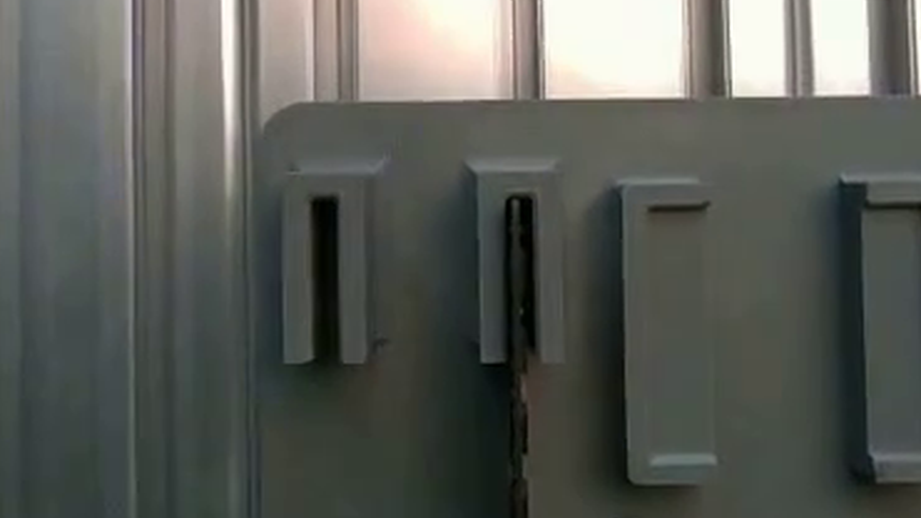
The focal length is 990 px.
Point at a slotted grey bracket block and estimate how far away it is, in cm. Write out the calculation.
Pixel: (668, 367)
Edge pixels: (664, 181), (673, 484)
Size in pixels = √((673 − 664)² + (484 − 181)²) = 303 px
True size ≈ 5.9 cm
Distance from the camera = focal length × true size ÷ size in pixels = 990 × 5.9 ÷ 303 = 19.3 cm
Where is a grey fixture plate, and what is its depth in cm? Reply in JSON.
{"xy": [874, 469], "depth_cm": 19.1}
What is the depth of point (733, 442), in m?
0.203
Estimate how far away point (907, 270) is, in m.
0.194
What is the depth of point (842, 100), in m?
0.205
